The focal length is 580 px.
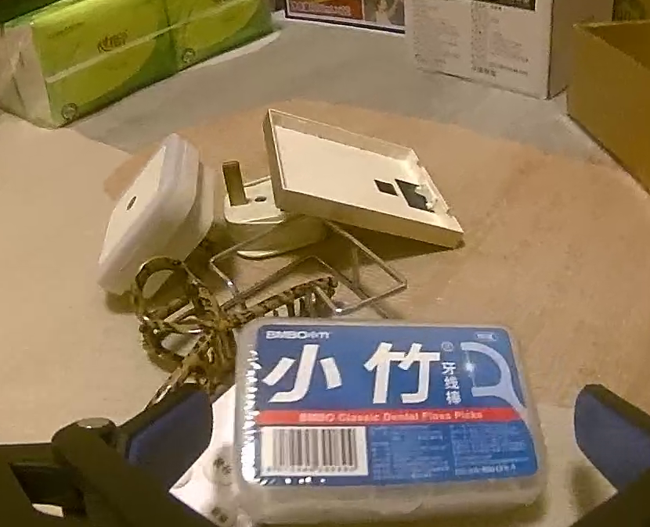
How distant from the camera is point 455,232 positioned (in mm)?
258

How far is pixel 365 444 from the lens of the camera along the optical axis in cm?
14.2

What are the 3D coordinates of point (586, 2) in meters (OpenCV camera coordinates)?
(0.194, -0.199, 0.379)

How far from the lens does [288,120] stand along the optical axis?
11.85 inches

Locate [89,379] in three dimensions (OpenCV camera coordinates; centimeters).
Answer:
(-9.7, 4.7, 22.2)

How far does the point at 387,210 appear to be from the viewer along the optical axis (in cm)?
25.5

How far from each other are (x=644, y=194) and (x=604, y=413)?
215 mm

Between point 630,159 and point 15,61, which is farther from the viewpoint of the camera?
point 15,61

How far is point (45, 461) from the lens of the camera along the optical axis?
0.09m

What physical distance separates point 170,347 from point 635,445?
17.9cm

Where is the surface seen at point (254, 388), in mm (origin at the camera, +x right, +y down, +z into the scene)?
(-19, 33, 152)

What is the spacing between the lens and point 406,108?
1.285 feet

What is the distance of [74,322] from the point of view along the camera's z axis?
0.824 feet

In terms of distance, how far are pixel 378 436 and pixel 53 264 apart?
22.0 centimetres

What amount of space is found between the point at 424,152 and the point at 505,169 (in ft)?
0.17

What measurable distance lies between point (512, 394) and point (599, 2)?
381mm

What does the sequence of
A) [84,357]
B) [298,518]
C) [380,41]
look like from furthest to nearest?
[380,41], [84,357], [298,518]

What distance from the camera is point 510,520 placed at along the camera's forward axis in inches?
6.15

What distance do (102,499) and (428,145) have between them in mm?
304

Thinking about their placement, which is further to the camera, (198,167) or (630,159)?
(630,159)

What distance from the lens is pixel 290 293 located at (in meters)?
0.24

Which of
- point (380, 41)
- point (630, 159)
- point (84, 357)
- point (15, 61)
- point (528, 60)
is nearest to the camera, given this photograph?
point (84, 357)

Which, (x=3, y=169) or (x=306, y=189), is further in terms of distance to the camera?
(x=3, y=169)
